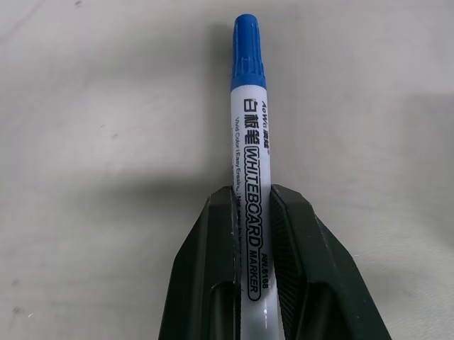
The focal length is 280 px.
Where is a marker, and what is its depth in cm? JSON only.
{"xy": [248, 95], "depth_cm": 9.6}
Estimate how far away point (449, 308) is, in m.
0.09
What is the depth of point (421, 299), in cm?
9.3
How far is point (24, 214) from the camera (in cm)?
10.2
